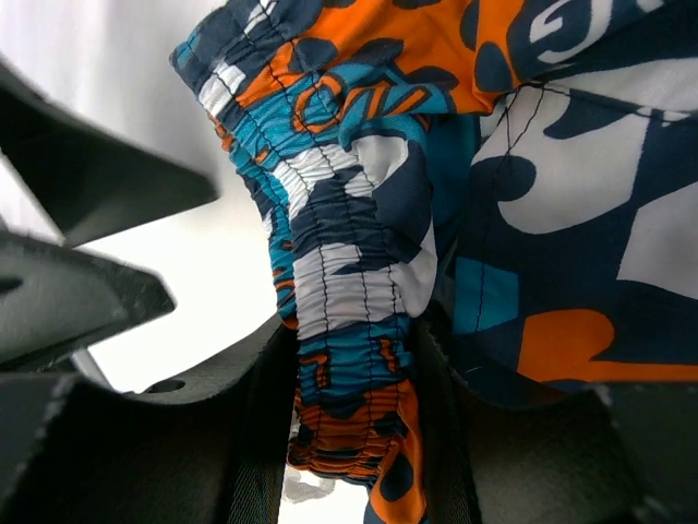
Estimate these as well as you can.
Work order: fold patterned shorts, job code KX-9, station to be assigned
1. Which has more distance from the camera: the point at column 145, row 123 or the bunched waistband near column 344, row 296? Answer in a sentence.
Comparing how far the bunched waistband near column 344, row 296 and the point at column 145, row 123 are from the camera, the farther is the point at column 145, row 123.
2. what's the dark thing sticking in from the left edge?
part of a black gripper
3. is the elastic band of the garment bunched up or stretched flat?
bunched up
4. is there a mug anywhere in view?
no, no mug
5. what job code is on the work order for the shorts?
The job code is KX-9.
